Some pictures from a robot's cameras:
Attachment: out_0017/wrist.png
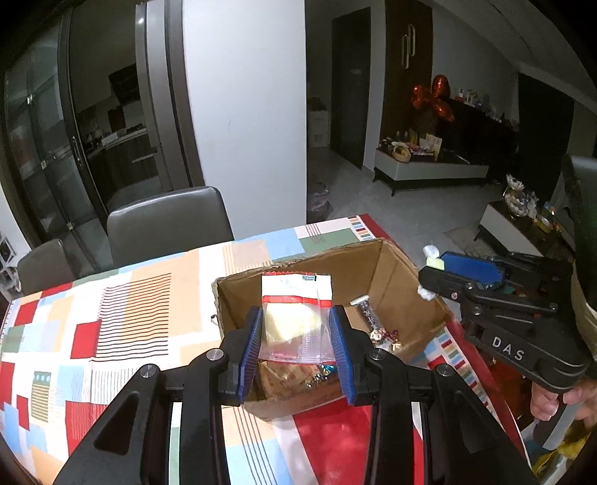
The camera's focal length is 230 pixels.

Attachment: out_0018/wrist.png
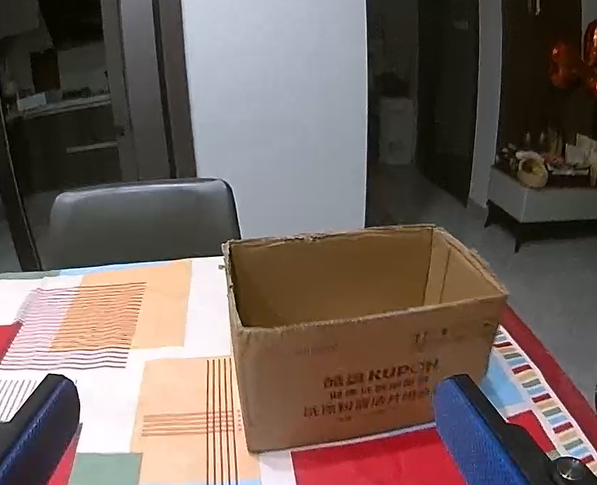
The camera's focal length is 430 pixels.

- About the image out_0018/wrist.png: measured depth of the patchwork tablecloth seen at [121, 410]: 0.41 m
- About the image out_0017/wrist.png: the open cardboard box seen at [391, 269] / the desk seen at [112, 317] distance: 0.55 m
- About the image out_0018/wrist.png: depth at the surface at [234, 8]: 1.21 m
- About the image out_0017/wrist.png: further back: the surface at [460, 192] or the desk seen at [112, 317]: the surface at [460, 192]
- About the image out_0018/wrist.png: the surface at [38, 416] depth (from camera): 0.08 m
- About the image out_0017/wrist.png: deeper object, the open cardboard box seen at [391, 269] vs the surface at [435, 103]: the surface at [435, 103]
